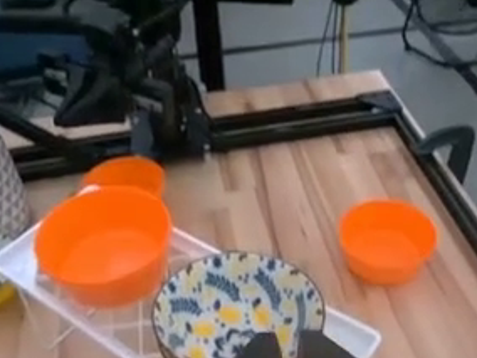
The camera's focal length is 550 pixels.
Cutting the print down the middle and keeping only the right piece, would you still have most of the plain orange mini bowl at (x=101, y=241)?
no
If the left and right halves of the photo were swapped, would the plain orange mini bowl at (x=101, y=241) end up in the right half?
yes
